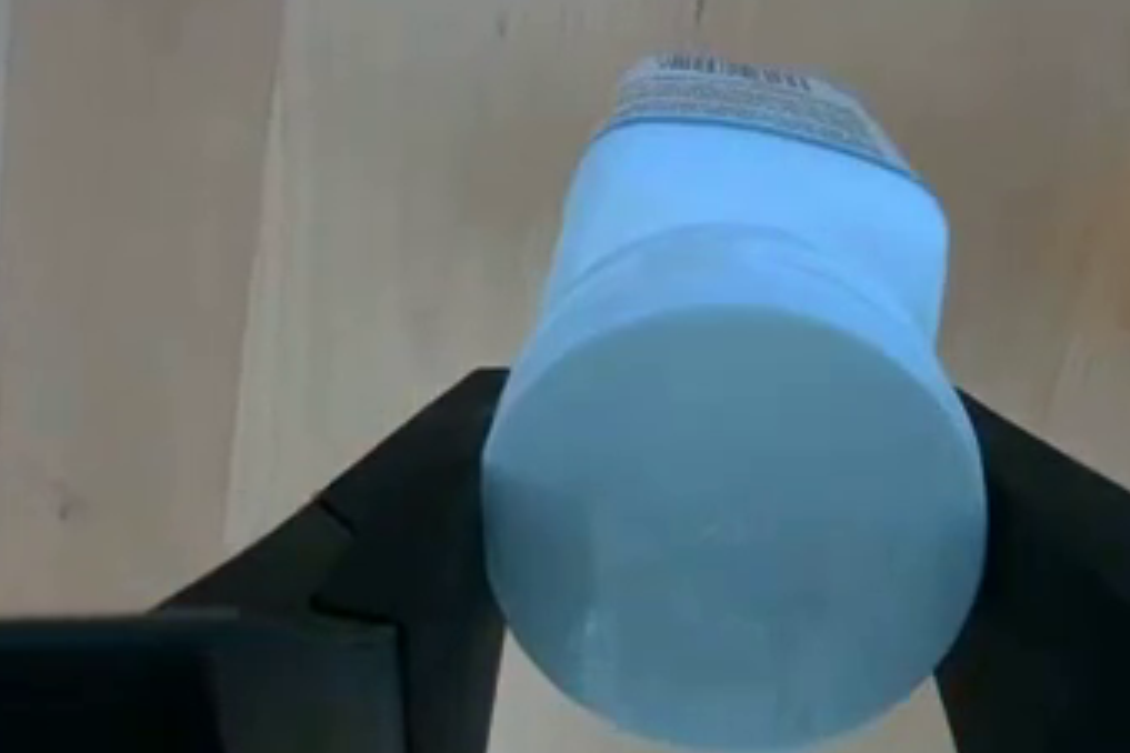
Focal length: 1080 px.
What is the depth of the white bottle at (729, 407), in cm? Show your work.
True size ≈ 3.4 cm
Opposite edges: (531, 342), (981, 490)
Size in the image = √((981 − 531)² + (490 − 342)²) = 474 px
Distance = focal length × true size ÷ size in the image = 1080 × 3.4 ÷ 474 = 7.7 cm
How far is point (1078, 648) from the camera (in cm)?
6.5
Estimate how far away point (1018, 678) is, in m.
0.074
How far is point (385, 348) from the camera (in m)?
0.190
